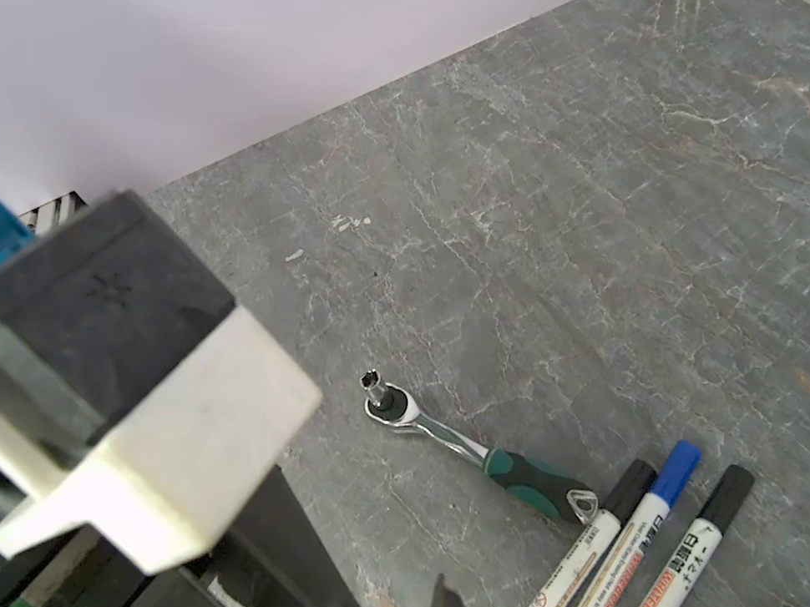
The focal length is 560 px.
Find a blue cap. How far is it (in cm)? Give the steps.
Location: (683, 459)
Edges: (662, 498), (692, 444)
Span in the image = √((692 − 662)² + (498 − 444)²) = 62 px
True span ≈ 3.3 cm
Depth = focal length × true span / span in the image = 560 × 3.3 / 62 = 29.8 cm
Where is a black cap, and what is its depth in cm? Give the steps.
Location: (733, 487)
Edges: (712, 522), (746, 468)
Span in the image = √((746 − 712)² + (522 − 468)²) = 64 px
True span ≈ 3.3 cm
Depth = focal length × true span / span in the image = 560 × 3.3 / 64 = 28.9 cm
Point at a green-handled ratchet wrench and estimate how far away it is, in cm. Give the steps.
Location: (538, 483)
Edges: (364, 391), (595, 514)
Span in the image = √((595 − 364)² + (514 − 391)²) = 262 px
True span ≈ 15.1 cm
Depth = focal length × true span / span in the image = 560 × 15.1 / 262 = 32.3 cm
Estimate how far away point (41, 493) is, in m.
0.093
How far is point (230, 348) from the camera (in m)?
0.087
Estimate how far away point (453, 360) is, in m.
0.393
